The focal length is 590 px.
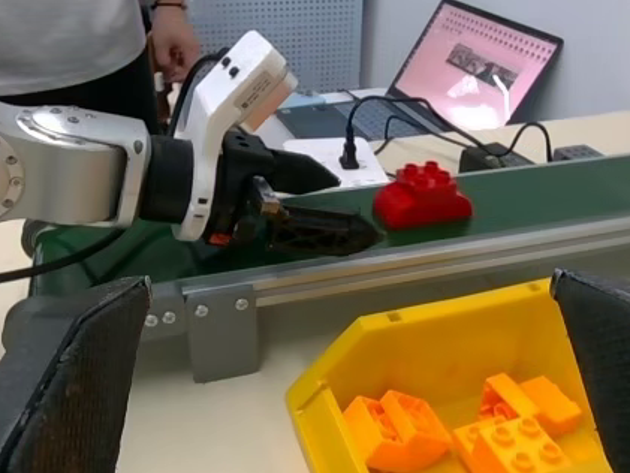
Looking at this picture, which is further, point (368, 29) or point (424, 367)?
point (368, 29)

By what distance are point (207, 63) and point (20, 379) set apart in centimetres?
28.2

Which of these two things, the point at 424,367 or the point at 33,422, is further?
the point at 424,367

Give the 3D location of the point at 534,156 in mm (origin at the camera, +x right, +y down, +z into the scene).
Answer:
(255, -93, 694)

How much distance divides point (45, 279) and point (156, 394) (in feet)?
0.311

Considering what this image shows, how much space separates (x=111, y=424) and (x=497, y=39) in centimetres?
110.8

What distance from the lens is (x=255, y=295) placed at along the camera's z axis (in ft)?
1.101

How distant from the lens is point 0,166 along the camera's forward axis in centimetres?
26.2

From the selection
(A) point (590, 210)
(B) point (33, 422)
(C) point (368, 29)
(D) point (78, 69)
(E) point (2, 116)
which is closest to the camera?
(B) point (33, 422)

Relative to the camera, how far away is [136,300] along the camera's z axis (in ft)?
0.309

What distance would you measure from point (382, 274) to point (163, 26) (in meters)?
0.637

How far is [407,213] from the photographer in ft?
1.242

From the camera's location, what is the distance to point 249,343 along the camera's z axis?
1.157ft

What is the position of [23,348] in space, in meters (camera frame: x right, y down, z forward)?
(-0.035, 0.013, 0.069)

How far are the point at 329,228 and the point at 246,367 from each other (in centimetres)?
10.4

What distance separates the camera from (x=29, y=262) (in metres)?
0.469

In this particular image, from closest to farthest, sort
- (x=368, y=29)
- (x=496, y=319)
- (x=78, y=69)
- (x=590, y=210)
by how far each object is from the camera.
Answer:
(x=496, y=319) → (x=590, y=210) → (x=78, y=69) → (x=368, y=29)

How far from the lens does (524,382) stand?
34.9cm

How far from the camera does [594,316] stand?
9.2cm

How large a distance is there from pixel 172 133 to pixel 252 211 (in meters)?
0.076

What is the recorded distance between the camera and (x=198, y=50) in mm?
856

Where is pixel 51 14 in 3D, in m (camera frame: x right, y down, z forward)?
(-0.362, -0.306, 0.793)
